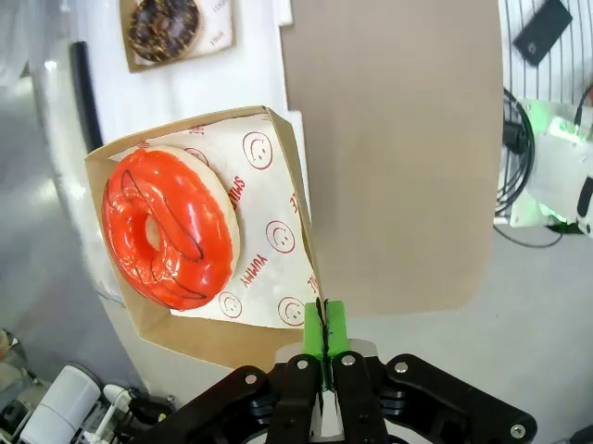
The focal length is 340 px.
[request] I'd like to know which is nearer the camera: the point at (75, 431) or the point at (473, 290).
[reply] The point at (473, 290).
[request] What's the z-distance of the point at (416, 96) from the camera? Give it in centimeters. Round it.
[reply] 36cm.
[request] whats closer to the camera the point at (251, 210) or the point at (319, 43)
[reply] The point at (251, 210).
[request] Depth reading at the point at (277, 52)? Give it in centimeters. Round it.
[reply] 34cm.
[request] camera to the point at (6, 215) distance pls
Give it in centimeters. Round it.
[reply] 167cm.
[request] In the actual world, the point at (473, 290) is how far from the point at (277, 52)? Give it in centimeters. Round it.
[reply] 44cm.
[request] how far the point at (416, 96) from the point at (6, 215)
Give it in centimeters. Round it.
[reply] 249cm.
